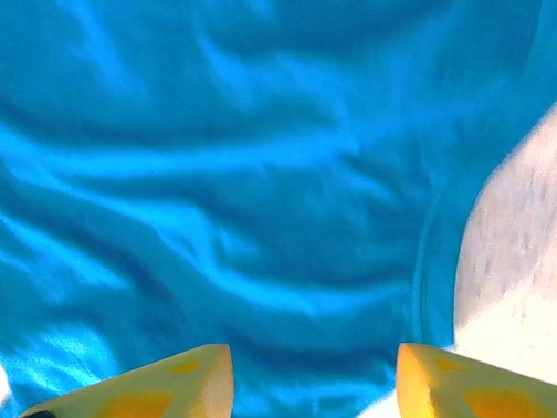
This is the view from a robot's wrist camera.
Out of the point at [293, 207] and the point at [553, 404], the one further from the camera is the point at [293, 207].
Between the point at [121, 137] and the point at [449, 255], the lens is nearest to the point at [449, 255].
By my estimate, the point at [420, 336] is 21.6 cm from the camera.
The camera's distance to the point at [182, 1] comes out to 23.6 cm.
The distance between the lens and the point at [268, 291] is 23.7 cm.
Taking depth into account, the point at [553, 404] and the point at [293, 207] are 17.5 cm apart.
